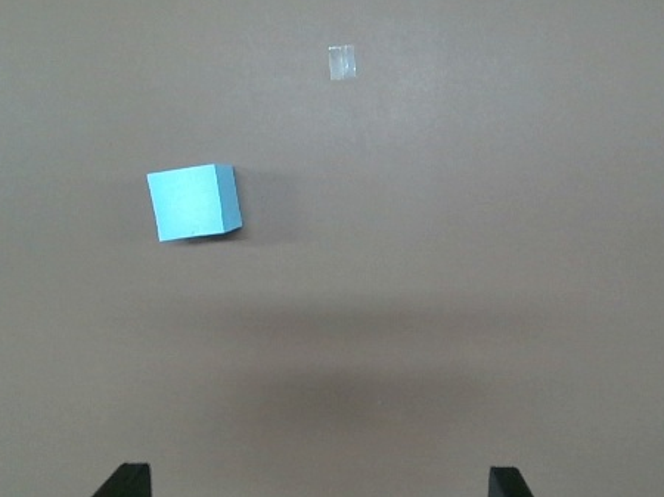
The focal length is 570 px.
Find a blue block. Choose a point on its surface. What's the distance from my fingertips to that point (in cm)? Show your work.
Where the fingertips would meet: at (322, 477), depth ≈ 16.4 cm
Blue block: at (195, 199), depth ≈ 49.9 cm
Forward = object depth − fingertip depth = 49.9 − 16.4 = 33.5 cm
Right of the fingertips ≈ -13.2 cm
Down from the fingertips ≈ -11.6 cm
Total distance = √(forward² + right² + down²) = √(33.5² + (-13.2)² + (-11.6)²) = 37.8 cm
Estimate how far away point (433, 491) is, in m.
0.595
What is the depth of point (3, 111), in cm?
53.8
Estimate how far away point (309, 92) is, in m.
0.527
